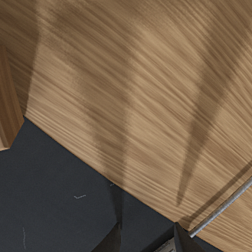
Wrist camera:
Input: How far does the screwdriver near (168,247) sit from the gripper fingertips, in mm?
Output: approx. 24 millimeters
